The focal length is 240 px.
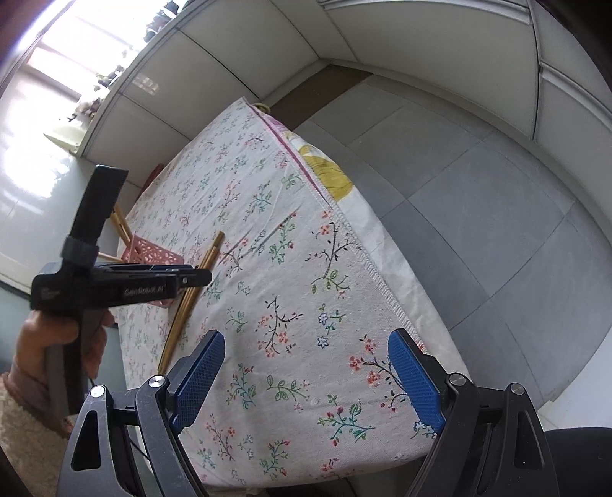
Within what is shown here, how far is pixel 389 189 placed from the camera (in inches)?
21.20

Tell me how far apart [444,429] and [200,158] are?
0.595m

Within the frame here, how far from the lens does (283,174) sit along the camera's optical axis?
0.869 feet

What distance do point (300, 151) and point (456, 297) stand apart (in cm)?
38.0

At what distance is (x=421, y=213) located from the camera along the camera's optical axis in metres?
0.479

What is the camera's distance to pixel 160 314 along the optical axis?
13.88 inches

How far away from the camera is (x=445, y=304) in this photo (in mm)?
401

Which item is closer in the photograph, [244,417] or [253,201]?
[244,417]

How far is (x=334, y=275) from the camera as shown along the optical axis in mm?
186

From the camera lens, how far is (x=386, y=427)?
125 mm

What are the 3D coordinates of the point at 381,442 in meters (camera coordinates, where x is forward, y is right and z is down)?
(0.122, 0.050, 0.117)

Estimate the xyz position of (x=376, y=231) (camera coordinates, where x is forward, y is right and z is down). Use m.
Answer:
(0.181, 0.055, -0.029)

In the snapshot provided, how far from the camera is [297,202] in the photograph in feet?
0.775

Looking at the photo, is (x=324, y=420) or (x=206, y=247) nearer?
(x=324, y=420)

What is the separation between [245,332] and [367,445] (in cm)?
15.4

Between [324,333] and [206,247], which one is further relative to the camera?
[206,247]

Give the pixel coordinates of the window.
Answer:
[57, 57]

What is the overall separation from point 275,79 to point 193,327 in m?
1.212
